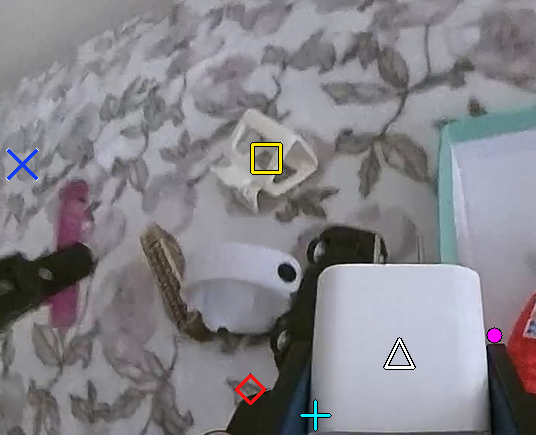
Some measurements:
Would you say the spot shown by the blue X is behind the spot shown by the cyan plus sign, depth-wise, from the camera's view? yes
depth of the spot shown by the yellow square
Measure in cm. around 26.6 centimeters
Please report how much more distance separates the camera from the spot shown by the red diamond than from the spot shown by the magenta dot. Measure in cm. around 5.1 centimeters
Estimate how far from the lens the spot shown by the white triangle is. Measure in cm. around 9.7 centimeters
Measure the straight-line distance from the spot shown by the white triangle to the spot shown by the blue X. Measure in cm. around 55.1 centimeters
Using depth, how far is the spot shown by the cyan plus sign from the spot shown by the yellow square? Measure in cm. around 18.6 centimeters
